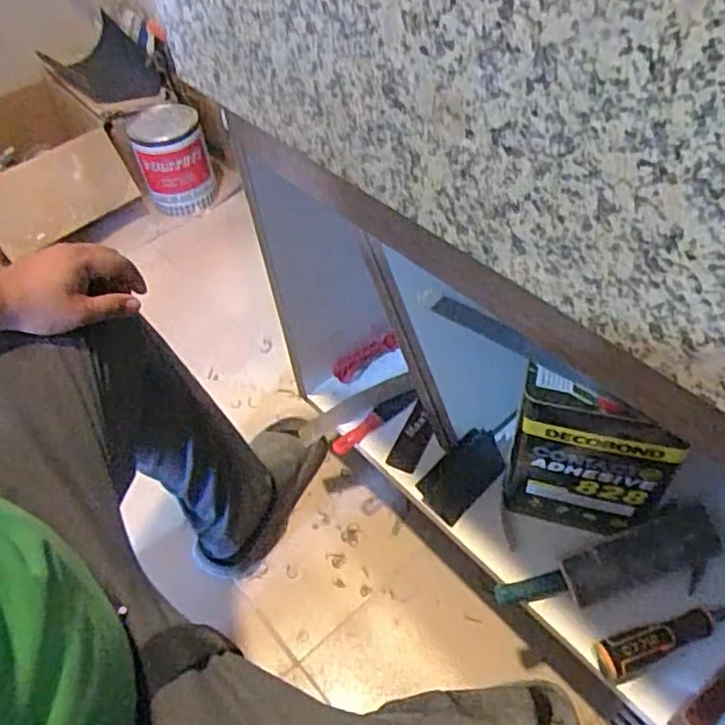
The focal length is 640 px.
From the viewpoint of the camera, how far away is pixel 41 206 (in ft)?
4.94

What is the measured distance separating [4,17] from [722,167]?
69.48 inches

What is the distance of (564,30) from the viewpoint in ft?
0.88

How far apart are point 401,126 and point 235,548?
702 mm

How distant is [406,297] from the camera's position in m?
0.76

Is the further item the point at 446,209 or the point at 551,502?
the point at 551,502

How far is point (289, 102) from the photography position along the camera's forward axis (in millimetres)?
467

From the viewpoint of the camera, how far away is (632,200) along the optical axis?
11.32 inches

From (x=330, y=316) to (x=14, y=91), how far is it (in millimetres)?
1247

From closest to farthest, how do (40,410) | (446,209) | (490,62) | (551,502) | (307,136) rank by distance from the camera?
1. (490,62)
2. (446,209)
3. (307,136)
4. (40,410)
5. (551,502)

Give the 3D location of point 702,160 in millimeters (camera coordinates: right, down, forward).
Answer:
(133, -79, 252)

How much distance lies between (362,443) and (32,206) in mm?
1086

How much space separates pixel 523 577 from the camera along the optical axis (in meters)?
0.77

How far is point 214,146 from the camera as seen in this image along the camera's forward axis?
5.559 ft

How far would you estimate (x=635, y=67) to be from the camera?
251 millimetres

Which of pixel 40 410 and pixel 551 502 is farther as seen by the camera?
pixel 551 502

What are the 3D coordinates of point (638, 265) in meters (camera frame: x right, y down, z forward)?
(0.131, -0.046, 0.305)

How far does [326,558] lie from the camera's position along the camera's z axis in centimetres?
96.6

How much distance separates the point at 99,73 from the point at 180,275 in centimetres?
64.6

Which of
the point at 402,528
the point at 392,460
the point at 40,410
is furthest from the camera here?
the point at 402,528

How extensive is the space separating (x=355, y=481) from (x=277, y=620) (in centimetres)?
24.3

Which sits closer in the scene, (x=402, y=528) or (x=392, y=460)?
(x=392, y=460)

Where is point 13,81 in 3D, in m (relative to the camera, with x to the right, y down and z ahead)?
(-0.862, -0.694, 1.586)
